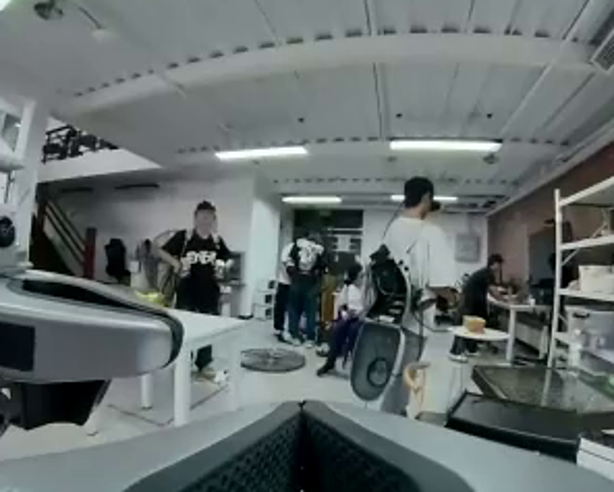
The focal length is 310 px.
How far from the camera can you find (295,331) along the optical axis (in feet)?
14.209

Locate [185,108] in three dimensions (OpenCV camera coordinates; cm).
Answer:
(-143.8, -162.9, 339.9)

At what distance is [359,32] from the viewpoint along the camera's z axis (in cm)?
212.3

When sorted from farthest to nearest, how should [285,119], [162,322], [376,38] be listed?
[285,119] > [376,38] > [162,322]

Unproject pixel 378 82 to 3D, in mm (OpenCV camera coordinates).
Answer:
(691, -1576, 2770)

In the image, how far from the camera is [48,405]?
0.135m

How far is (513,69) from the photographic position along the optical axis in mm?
2270

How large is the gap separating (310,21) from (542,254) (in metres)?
3.837

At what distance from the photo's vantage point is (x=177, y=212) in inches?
213.55

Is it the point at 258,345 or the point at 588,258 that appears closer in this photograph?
the point at 588,258

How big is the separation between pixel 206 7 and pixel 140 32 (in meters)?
0.667

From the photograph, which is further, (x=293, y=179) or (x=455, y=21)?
(x=293, y=179)

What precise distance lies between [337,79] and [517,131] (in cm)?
244.5

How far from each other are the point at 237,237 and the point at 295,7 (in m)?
3.883

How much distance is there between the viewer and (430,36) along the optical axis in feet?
6.606

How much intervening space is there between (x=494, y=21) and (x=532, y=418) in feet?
8.237

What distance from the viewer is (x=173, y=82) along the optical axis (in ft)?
8.396

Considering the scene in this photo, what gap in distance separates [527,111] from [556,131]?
0.752 meters

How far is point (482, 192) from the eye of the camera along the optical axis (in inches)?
203.57

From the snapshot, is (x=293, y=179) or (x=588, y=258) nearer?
(x=588, y=258)

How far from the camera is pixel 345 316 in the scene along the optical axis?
10.691ft

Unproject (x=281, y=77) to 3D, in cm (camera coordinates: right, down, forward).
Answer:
(-24.6, -161.8, 278.9)

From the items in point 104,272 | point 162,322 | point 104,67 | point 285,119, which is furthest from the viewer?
point 104,272
